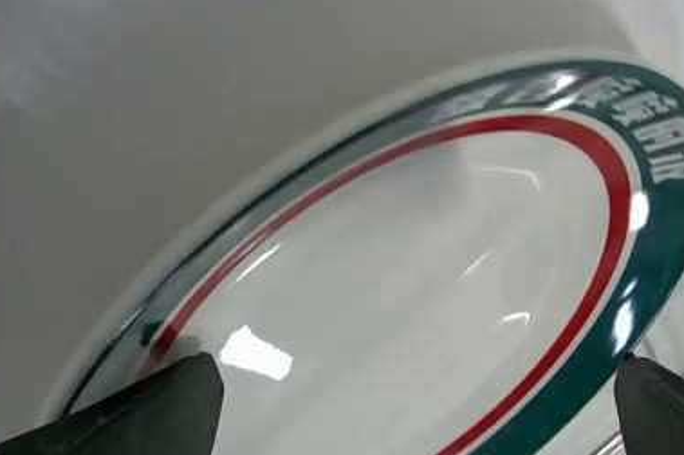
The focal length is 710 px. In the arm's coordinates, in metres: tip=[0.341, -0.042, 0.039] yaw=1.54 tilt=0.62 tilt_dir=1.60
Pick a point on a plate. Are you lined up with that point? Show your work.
Plate: pixel (412, 309)
Going straight down, the gripper lands at: (342, 286)
Error right in the picture ≈ 0.019 m
Error up in the picture ≈ -0.021 m
Picture right, in the arm's axes = (cos(yaw), sin(yaw)) = (cos(1.54), sin(1.54)) = (0.031, 1.000)
Picture up, in the arm's axes = (-sin(yaw), cos(yaw)) = (-1.000, 0.031)
Move = error right × picture right + error up × picture up = 0.019 × (0.031, 1.000) + (-0.021) × (-1.000, 0.031) = (0.022, 0.018) m
New position = tip + move = (0.341, -0.042) + (0.022, 0.018) = (0.363, -0.024) m
Length of the move = √(0.022² + 0.018²) = 0.028 m
Lined up (within 0.02 m)? 0.028 ≥ 0.02, so no
